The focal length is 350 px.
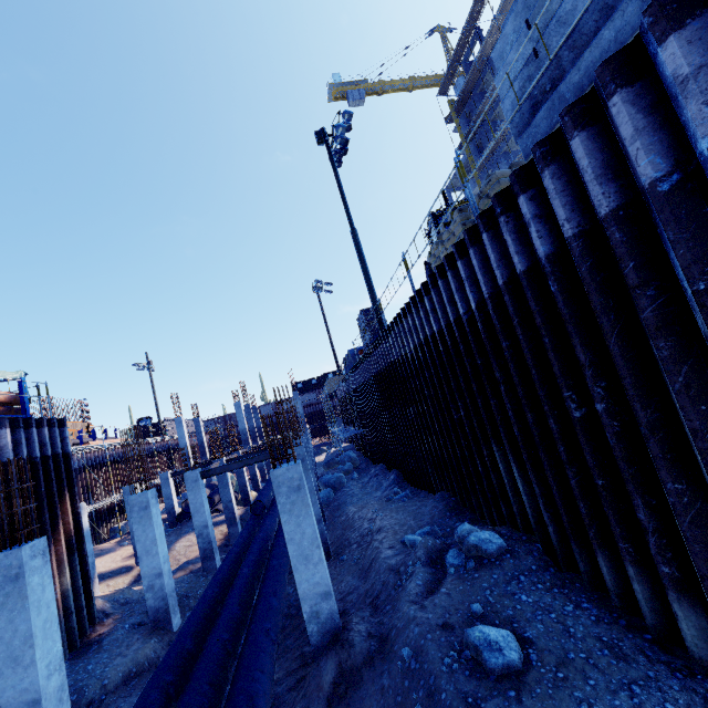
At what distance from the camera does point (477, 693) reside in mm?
4277

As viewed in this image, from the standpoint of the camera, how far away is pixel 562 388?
16.0 feet

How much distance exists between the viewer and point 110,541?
81.6 ft

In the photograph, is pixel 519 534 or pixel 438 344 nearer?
pixel 519 534

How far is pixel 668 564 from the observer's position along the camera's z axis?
13.1 ft

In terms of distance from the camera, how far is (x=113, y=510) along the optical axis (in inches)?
1086

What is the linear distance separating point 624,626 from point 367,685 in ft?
12.3

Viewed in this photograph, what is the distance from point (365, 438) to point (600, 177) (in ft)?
74.9

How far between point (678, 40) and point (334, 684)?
884 centimetres

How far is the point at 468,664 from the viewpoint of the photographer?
467cm

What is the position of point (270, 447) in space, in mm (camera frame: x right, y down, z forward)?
(-1748, 1957, 7410)

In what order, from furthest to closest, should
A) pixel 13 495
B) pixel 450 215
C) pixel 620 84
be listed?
pixel 450 215, pixel 13 495, pixel 620 84

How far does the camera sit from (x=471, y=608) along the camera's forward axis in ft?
17.9

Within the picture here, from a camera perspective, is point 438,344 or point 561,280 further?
point 438,344

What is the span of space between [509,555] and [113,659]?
10642 millimetres

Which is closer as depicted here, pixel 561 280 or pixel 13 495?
pixel 561 280

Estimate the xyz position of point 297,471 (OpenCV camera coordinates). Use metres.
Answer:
(-1.13, 2.35, 7.05)

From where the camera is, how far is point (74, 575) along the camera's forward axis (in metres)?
11.3

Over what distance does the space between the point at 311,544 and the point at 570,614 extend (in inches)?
169

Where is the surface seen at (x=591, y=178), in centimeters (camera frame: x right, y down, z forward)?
(248, -183, 370)

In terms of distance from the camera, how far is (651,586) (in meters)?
4.38

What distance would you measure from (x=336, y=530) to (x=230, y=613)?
22.7 feet

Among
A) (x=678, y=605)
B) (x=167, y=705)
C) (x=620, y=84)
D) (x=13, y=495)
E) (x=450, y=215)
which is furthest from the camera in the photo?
(x=450, y=215)
